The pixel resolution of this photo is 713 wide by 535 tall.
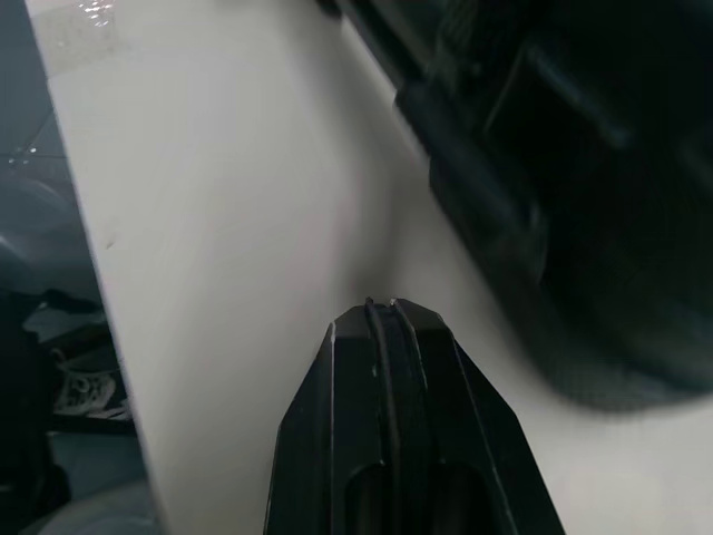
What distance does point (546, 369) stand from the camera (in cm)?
9.2

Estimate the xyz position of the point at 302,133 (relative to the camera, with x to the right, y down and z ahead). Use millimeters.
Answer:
(-16, -39, 128)

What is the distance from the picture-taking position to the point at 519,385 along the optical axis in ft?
0.302

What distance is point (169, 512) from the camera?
82 mm

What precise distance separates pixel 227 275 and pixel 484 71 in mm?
72

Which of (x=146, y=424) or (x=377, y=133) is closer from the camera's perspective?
(x=146, y=424)

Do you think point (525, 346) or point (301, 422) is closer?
point (301, 422)

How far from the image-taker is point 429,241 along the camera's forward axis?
11.1 centimetres

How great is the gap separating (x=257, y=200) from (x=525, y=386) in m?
0.080

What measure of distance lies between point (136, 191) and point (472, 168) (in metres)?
0.094

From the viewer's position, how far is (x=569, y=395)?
9.0cm

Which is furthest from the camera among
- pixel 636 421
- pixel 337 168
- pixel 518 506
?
pixel 337 168

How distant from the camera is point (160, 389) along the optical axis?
9.4 centimetres

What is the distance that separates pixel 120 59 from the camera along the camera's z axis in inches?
6.14

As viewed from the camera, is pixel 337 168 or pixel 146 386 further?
pixel 337 168

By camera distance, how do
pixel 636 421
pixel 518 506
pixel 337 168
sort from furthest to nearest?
pixel 337 168 > pixel 636 421 > pixel 518 506

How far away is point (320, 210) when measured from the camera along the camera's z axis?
11.6cm

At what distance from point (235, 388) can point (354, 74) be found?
0.350 feet

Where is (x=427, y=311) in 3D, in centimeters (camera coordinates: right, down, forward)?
(1.3, 0.8, 7.9)

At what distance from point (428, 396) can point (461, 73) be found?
0.054 metres

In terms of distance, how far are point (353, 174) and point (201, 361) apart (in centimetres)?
6.2

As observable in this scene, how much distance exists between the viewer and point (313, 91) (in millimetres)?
141

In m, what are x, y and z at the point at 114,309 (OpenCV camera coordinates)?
(-0.059, 0.010, 0.105)
